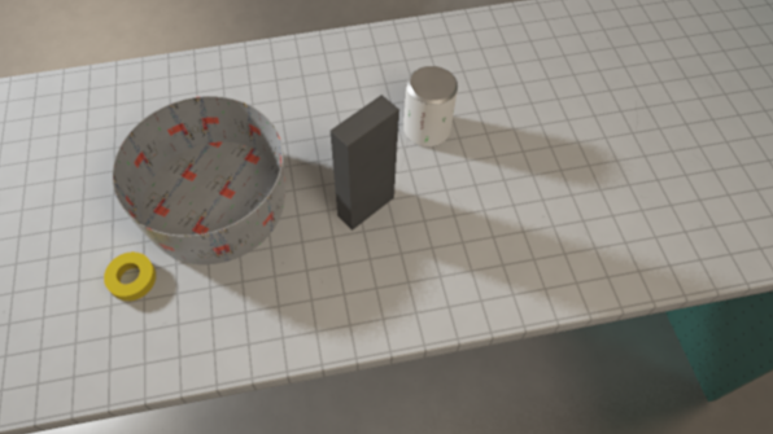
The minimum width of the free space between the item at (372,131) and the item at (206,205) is 7.2 centimetres.
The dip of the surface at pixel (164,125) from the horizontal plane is 86°.
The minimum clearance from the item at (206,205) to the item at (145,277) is 1.9 centimetres.
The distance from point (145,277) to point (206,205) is 13.9 centimetres.
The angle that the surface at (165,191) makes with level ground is 0°.
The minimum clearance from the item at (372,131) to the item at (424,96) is 9.2 centimetres.
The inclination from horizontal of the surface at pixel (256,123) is 86°.
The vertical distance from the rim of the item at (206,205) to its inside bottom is 9.9 centimetres.
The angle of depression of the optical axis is 60°.
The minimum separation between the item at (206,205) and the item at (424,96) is 19.7 centimetres.
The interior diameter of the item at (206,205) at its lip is 22.7 centimetres.
